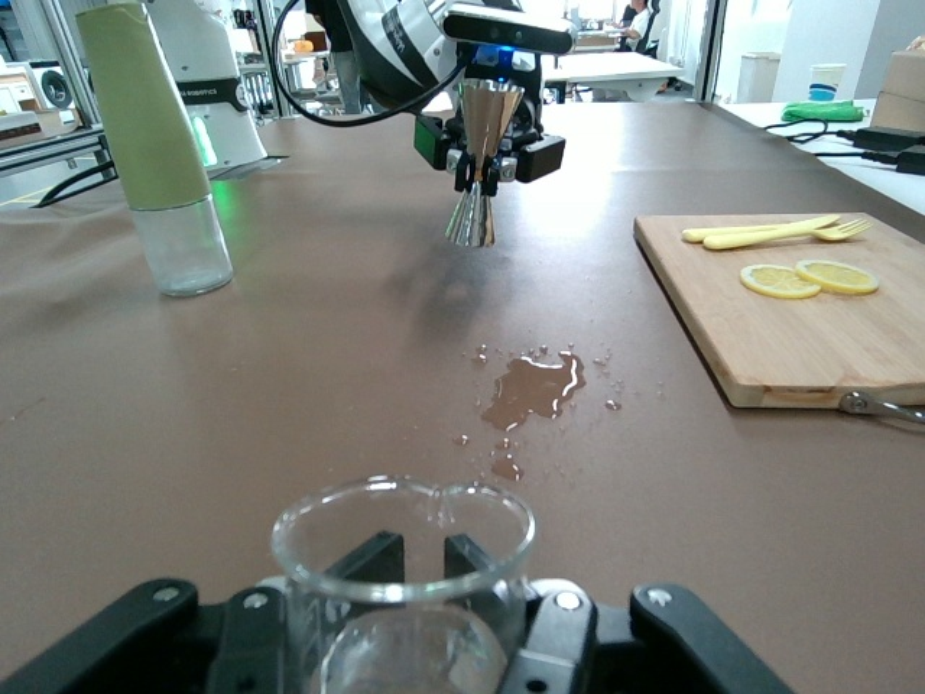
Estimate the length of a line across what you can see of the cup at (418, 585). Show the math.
Real size ~ 5.1 cm
Endpoints: (286, 585), (525, 585)
Size in the image = 525 - 286 = 239 px
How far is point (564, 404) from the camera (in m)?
0.35
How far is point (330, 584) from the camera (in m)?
0.11
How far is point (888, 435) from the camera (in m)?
0.31
